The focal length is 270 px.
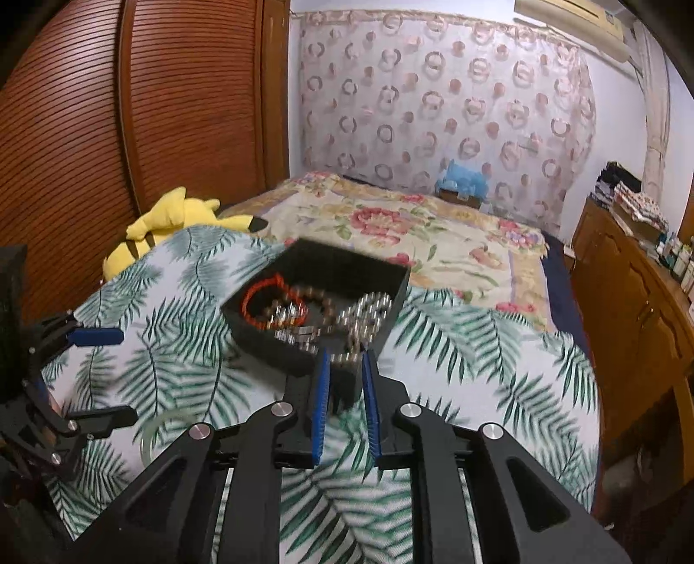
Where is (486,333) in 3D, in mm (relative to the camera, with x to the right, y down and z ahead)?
(153, 44, 259)

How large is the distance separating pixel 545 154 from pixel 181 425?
2.166 m

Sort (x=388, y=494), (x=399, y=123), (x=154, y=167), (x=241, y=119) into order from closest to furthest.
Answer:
(x=388, y=494) → (x=154, y=167) → (x=241, y=119) → (x=399, y=123)

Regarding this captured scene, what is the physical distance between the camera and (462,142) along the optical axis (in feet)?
5.159

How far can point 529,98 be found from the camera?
1.111 m

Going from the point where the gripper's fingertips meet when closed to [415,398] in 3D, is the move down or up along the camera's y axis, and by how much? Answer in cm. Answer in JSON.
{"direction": "down", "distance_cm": 5.3}

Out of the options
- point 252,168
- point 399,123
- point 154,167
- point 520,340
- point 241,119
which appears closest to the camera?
point 520,340

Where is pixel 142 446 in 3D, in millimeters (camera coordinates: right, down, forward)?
(-180, 136, 154)

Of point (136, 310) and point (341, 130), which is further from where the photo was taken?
point (341, 130)

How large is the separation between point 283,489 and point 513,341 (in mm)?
265

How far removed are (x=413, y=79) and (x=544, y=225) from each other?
1.437 metres

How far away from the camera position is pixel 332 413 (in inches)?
7.85

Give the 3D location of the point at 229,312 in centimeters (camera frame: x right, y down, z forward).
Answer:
(-9.5, 1.6, 20.4)

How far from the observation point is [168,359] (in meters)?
0.227

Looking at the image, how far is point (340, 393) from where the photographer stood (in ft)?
0.654

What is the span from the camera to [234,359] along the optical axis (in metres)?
0.235

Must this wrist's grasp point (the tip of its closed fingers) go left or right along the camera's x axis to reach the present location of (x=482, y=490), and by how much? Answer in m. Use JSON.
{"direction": "right", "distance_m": 0.033}

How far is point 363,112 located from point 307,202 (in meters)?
1.150

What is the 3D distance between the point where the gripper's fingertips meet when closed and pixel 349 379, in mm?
52

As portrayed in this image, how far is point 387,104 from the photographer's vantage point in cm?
161.0

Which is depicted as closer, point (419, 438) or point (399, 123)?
point (419, 438)

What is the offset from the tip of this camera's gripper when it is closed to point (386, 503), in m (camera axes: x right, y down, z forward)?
(0.028, 0.111, 0.014)

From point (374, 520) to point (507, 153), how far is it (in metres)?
2.071

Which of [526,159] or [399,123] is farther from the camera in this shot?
[399,123]

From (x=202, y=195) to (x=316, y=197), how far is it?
0.548 meters

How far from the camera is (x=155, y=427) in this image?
0.170m

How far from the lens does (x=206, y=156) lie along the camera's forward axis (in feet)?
3.046
